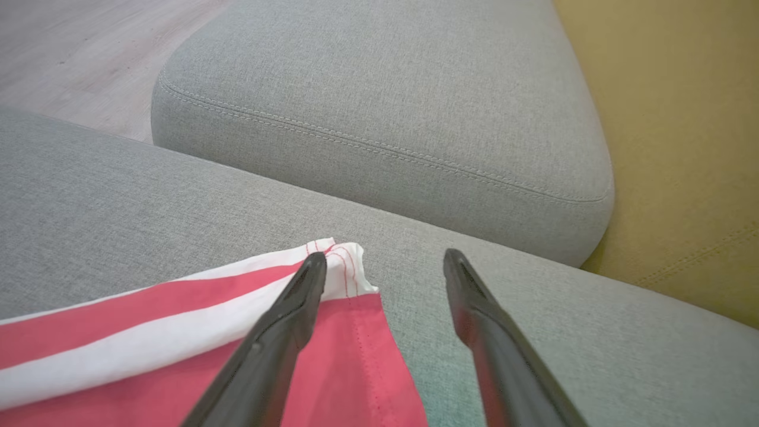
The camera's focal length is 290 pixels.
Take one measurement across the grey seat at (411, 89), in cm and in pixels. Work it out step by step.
Real span: about 48.7 cm
Opposite edges: (202, 29), (605, 145)
Span in the image = sqrt((605 - 202)^2 + (145 - 29)^2) = 419 px
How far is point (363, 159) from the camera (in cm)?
30.3
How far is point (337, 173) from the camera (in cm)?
31.4
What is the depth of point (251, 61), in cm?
31.0
